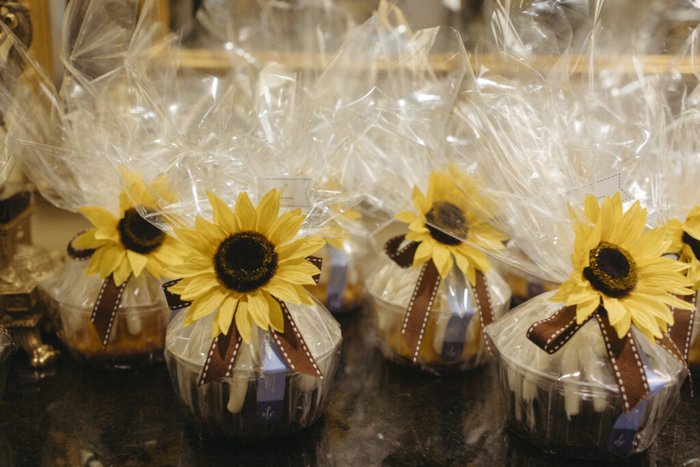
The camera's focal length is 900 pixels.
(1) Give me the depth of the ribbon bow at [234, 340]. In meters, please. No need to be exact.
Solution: about 0.56 m
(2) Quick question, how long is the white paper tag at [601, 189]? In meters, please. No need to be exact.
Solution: about 0.04 m
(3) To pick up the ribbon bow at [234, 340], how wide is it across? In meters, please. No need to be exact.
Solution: about 0.09 m
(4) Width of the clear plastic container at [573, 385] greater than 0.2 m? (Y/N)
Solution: N
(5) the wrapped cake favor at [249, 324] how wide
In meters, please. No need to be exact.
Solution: about 0.10 m
